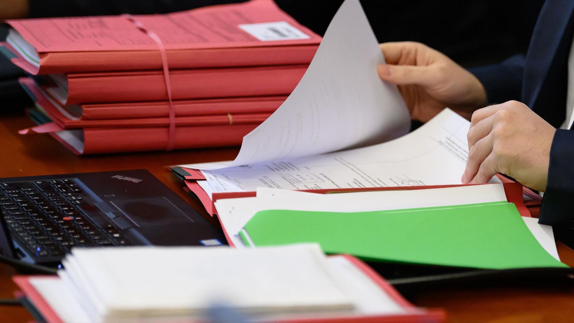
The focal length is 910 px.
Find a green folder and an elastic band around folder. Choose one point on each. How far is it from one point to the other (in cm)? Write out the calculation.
Green folder: at (412, 234), depth ≈ 77.0 cm
Elastic band around folder: at (166, 76), depth ≈ 101.1 cm
Gap in the image plane ≈ 28.9 cm
Depth gap = 101.1 - 77.0 = 24.1 cm
Distance = √(gap in the image plane² + depth gap²) = √(28.9² + 24.1²) = 37.6 cm
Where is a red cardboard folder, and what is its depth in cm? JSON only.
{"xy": [212, 210], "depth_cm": 81.6}
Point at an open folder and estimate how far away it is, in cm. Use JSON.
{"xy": [217, 284], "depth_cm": 60.4}
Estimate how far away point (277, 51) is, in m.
1.07
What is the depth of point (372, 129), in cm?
106.5
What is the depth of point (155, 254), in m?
0.63
